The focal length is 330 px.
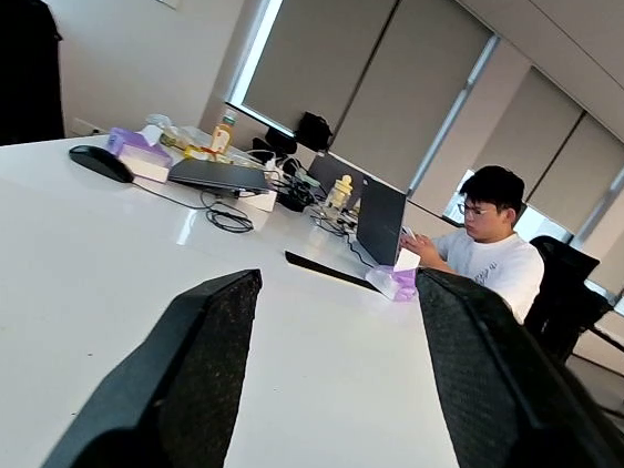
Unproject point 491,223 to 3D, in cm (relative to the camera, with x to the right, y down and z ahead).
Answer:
(67.6, -3.9, 123.9)

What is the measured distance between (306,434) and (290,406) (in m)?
0.029

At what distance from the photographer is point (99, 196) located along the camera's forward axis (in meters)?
0.523

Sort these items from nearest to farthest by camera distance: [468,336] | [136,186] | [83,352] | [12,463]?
[468,336] < [12,463] < [83,352] < [136,186]

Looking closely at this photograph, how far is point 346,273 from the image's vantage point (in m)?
0.762

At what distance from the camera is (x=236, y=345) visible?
0.274ft

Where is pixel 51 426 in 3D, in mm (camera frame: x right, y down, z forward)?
(-152, 112, 197)

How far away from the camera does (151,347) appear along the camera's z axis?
6.1cm

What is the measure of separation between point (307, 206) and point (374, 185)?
0.327 metres

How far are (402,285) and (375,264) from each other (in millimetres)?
229

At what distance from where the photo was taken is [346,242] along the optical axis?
1075 mm

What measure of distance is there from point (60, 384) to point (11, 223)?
226 millimetres

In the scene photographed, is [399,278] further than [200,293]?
Yes

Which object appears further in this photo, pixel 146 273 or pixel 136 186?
pixel 136 186

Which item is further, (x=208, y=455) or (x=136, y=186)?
(x=136, y=186)

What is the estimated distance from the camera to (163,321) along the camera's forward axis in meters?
0.068

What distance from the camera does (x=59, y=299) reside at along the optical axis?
29.3 cm

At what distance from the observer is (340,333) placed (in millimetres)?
476

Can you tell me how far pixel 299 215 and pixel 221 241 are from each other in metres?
0.556

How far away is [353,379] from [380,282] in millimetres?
402

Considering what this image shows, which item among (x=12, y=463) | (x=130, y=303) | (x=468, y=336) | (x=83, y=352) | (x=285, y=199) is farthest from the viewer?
(x=285, y=199)

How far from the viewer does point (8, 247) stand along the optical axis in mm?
325

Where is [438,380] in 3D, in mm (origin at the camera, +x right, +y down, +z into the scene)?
(33, 38, 83)
